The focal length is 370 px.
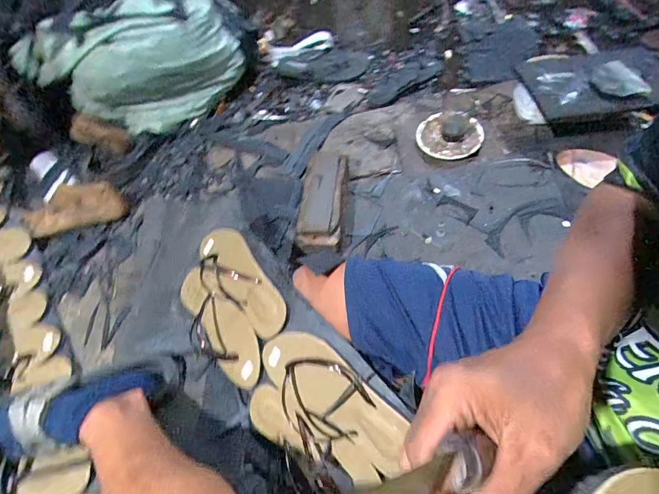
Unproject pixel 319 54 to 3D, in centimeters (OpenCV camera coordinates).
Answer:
(-2.9, -55.0, 106.6)

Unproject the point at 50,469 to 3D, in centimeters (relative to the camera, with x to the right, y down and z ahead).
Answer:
(-41.8, 33.3, 55.8)

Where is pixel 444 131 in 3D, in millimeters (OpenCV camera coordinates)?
(256, -256, 826)

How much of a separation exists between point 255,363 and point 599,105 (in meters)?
0.800

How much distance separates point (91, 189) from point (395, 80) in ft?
2.519

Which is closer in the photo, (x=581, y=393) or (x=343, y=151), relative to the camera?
(x=581, y=393)

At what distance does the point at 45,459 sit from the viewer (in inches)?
22.13

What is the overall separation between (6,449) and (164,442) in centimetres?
27.3

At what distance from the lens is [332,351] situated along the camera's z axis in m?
0.508

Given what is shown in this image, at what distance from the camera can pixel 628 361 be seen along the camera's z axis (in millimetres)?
287

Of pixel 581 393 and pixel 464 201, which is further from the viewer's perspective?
pixel 464 201

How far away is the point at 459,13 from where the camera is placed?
3.690ft

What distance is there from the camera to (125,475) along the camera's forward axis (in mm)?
390

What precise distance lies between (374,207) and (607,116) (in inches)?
19.77

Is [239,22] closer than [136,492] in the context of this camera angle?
No

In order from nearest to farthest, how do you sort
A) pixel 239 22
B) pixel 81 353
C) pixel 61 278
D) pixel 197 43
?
1. pixel 81 353
2. pixel 61 278
3. pixel 197 43
4. pixel 239 22

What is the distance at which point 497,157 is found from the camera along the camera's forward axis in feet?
2.541

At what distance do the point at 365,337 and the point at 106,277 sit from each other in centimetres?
55.8

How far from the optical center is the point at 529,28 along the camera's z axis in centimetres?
116.4

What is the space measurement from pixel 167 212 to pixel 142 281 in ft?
0.498

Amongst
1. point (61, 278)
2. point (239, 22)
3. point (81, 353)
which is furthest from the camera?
point (239, 22)

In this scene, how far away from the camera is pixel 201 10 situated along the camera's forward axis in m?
0.900

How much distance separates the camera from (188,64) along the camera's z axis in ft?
2.832
